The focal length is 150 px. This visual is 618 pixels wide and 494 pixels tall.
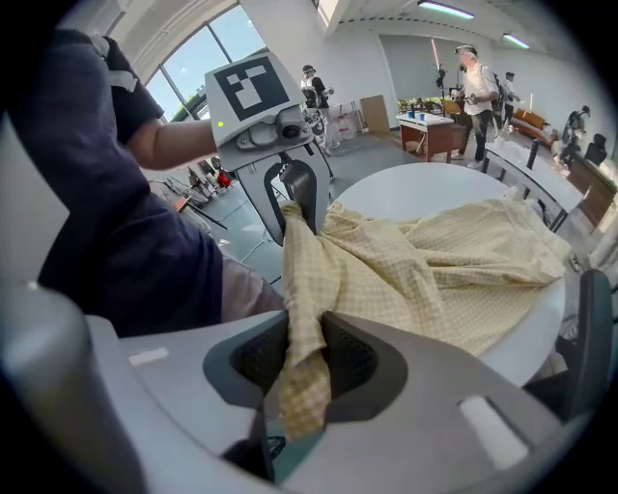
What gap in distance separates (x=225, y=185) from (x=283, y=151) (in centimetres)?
455.1

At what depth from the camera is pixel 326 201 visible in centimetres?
17.4

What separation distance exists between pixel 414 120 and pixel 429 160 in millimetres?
507

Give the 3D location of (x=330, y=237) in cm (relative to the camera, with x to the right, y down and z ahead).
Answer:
(2.6, -0.3, 17.5)

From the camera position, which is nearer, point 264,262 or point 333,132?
point 264,262

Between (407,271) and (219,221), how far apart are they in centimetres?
289.4

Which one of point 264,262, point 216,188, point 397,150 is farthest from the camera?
point 216,188

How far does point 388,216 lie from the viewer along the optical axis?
26.6 cm

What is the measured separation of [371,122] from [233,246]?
4.010 meters

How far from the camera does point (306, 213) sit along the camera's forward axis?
184 millimetres

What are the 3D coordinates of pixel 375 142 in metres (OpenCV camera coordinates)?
(1.221, -1.805, 2.261)

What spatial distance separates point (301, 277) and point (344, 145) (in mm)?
3285

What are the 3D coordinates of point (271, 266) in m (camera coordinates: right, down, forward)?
(-0.330, 0.238, 1.267)

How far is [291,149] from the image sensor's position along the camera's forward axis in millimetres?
148

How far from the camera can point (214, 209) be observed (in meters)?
2.962

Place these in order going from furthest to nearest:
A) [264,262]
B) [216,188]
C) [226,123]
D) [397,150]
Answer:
[216,188]
[397,150]
[264,262]
[226,123]

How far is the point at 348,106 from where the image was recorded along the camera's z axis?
2539 millimetres

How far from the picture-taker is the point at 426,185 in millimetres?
273

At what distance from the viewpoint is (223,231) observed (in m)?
2.122

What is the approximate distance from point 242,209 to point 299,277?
8.288 feet

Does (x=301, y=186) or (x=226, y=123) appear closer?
(x=226, y=123)

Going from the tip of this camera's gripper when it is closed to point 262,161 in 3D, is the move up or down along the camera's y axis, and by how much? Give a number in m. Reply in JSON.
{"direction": "up", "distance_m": 0.136}

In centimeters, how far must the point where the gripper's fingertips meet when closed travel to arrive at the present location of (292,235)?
6.9

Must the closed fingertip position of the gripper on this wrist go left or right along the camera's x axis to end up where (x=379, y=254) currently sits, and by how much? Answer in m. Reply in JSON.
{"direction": "right", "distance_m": 0.084}

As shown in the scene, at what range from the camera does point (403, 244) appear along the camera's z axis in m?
0.157

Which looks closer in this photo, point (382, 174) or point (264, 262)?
point (382, 174)

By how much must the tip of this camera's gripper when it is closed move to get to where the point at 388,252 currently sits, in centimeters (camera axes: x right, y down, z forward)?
(9.7, -3.9, 4.5)
